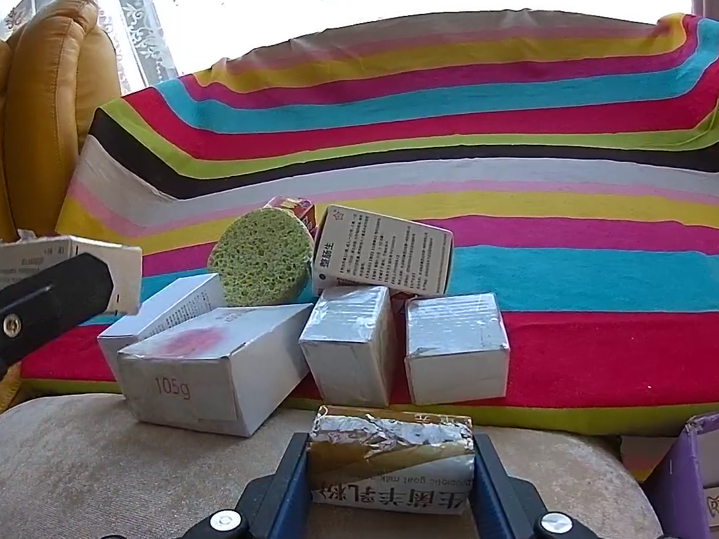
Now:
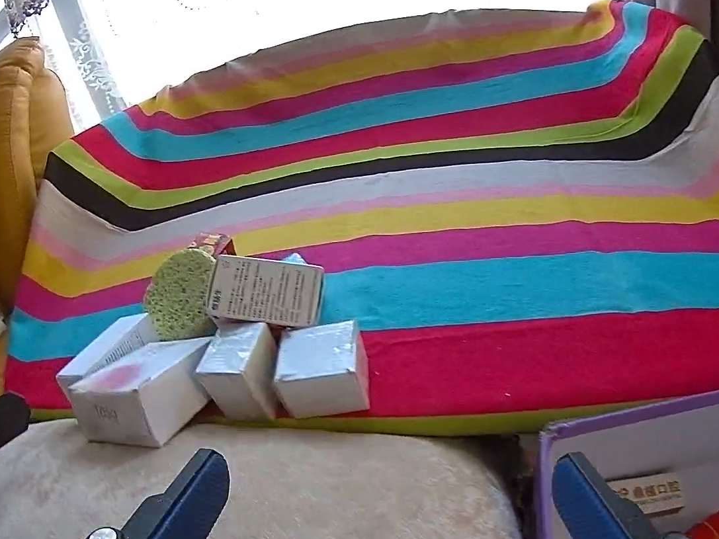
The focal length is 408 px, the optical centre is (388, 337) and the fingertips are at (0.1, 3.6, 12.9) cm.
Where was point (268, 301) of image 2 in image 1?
[390, 263]
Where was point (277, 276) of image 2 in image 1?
[401, 236]
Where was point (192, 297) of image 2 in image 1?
[272, 261]
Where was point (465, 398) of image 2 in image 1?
[609, 389]
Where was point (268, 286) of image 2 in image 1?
[390, 245]
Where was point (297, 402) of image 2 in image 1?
[425, 384]
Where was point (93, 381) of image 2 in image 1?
[155, 345]
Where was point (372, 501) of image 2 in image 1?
[552, 499]
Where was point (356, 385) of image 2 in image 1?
[504, 366]
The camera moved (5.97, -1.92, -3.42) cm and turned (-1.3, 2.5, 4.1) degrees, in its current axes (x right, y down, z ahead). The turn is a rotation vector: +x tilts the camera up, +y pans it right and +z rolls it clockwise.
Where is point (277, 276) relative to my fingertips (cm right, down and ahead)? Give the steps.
Match in image 1: (401, 236)
Lens distortion: small
Corrected for the turn = (401, 236) rotated by (1.3, -2.5, -4.1) degrees = (376, 226)
Disparity in x = 376 - 277 = 99 px
Pixels from centre = 376 - 388 = -12 px
Depth = (focal length × move right - pixels from centre × move ahead) / disparity = (408 × 5.97 - (-12) × (-3.42)) / 99 = (2435.76 - 41.04) / 99 = 2394.72 / 99 = 24.2 cm
Right of the camera ≈ -6.8 cm
Down from the camera ≈ -3.7 cm
From the fingertips = (right, down, depth) - fingertips = (-6.8, -3.7, 24.2) - (0.1, 3.6, 12.9) = (-6.9, -7.3, 11.3) cm
Between the fingers? no
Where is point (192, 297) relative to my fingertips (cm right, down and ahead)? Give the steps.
Match in image 1: (272, 261)
Lens distortion: too large to triangulate
Depth ≈ 28.6 cm
Right of the camera ≈ -15.0 cm
Down from the camera ≈ -3.0 cm
From the fingertips = (right, down, depth) - fingertips = (-15.0, -3.0, 28.6) - (0.1, 3.6, 12.9) = (-15.1, -6.6, 15.7) cm
Between the fingers? no
